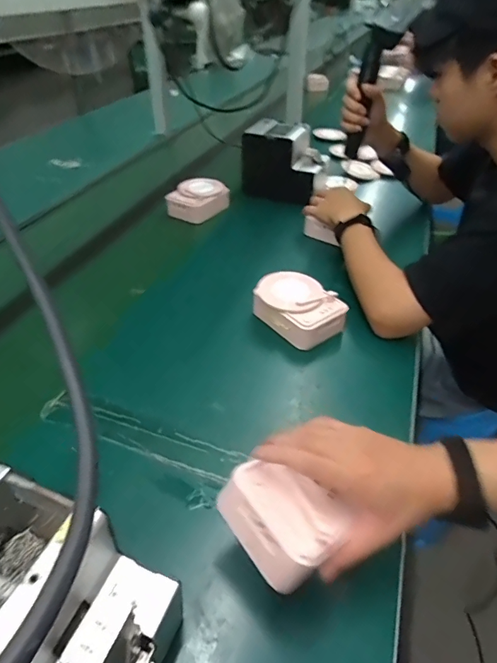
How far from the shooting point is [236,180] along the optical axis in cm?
103.4

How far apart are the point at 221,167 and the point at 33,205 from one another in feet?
1.984

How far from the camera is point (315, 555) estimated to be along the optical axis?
13.28 inches

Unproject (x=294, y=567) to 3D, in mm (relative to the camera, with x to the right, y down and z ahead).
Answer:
(36, 182, 337)

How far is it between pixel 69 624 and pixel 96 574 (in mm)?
35

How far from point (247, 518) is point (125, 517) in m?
0.165

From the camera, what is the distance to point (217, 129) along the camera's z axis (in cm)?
105.9

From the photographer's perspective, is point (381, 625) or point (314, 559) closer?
point (314, 559)

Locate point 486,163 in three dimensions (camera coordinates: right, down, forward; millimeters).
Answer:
(380, -268, 697)

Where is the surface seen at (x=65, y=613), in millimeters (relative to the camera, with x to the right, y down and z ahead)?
(-130, 200, 310)

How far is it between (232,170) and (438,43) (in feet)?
1.668

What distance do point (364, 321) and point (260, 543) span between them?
1.408 feet

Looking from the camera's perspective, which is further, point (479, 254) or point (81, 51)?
point (81, 51)

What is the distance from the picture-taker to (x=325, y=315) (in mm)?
654

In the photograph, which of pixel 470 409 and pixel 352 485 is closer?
pixel 352 485

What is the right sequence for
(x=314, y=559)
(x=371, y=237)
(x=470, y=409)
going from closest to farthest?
(x=314, y=559)
(x=371, y=237)
(x=470, y=409)

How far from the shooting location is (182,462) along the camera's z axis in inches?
19.85

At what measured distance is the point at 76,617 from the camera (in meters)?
0.314

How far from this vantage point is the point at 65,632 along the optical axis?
30.5 cm

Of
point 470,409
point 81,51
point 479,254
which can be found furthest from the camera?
point 81,51

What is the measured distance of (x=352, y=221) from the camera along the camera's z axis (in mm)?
772

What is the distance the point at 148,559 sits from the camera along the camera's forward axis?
433 millimetres

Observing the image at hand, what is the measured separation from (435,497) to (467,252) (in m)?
0.380
